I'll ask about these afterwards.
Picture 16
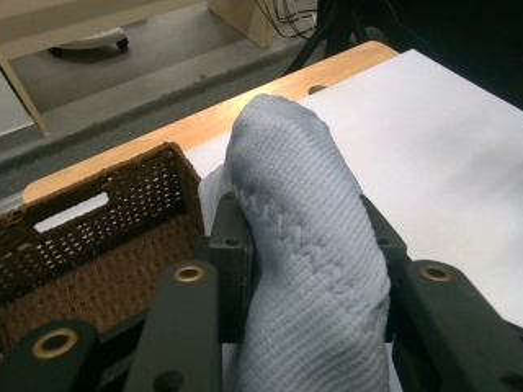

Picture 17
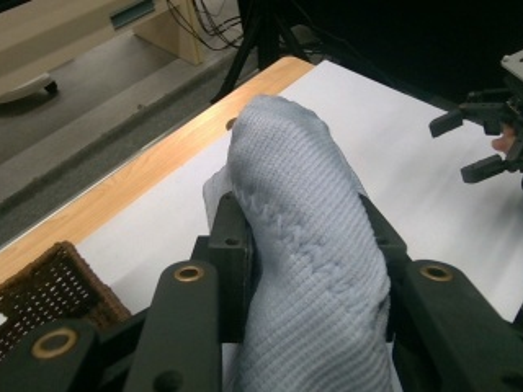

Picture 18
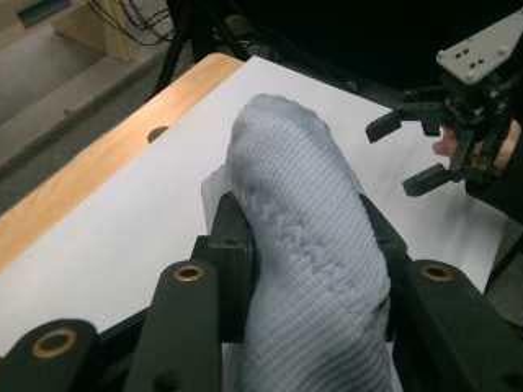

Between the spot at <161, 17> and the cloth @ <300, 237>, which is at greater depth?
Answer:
The spot at <161, 17>.
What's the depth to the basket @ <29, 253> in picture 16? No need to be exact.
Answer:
15 inches.
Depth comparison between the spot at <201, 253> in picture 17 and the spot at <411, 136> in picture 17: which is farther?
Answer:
The spot at <411, 136> in picture 17.
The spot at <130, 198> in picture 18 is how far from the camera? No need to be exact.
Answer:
20 inches.
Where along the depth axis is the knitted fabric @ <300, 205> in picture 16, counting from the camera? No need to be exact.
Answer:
3 inches.
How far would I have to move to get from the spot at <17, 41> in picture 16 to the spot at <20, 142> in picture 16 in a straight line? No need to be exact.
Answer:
15 inches.
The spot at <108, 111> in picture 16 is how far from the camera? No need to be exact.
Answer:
61 inches.
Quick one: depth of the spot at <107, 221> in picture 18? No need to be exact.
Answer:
19 inches.
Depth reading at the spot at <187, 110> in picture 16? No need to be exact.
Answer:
62 inches.
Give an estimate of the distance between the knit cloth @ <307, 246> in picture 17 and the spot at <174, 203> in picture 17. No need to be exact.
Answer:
20 inches.
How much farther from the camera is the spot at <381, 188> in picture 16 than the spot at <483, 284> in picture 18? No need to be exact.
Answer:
4 inches.
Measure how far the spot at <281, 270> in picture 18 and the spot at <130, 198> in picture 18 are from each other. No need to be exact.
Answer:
18 inches.
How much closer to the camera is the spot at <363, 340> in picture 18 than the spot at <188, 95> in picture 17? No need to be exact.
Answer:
65 inches.
